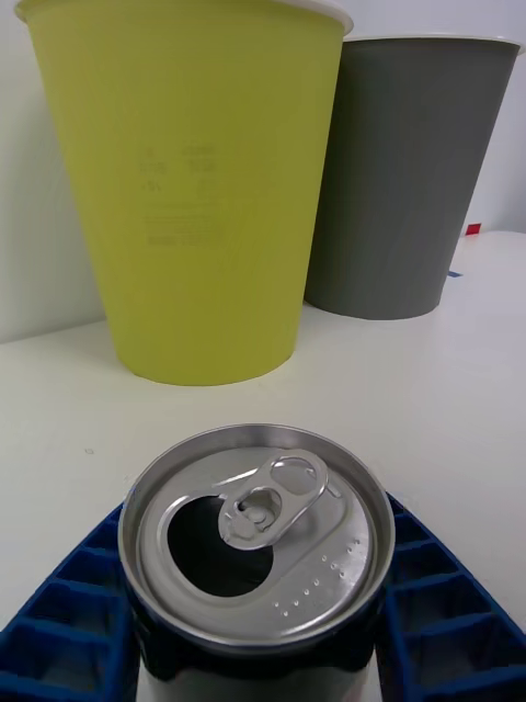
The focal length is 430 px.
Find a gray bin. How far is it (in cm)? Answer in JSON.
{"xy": [408, 143], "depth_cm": 34.6}
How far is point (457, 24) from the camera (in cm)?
54.3
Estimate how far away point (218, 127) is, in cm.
22.9
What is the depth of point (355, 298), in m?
0.429
